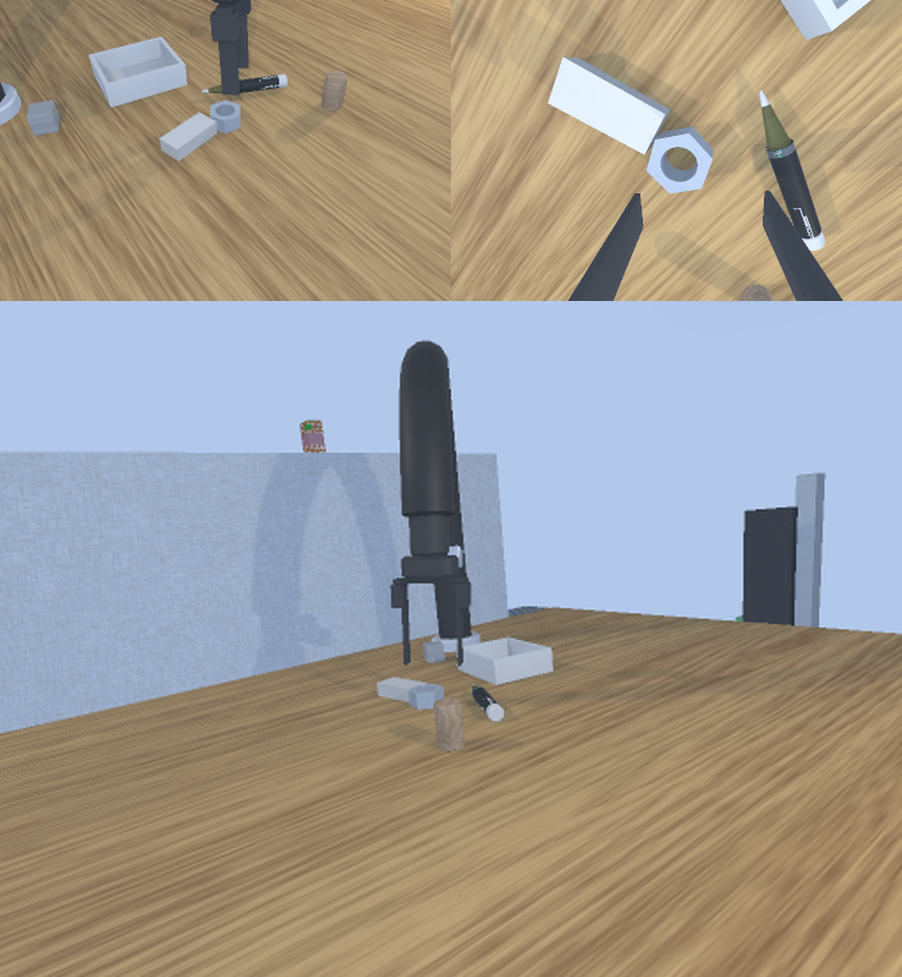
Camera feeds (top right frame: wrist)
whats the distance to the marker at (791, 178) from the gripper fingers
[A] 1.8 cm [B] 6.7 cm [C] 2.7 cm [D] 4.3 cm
[B] 6.7 cm
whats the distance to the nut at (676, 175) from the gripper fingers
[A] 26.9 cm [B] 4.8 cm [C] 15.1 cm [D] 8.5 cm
[B] 4.8 cm
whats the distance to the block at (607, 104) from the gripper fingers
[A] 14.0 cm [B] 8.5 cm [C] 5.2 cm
[B] 8.5 cm
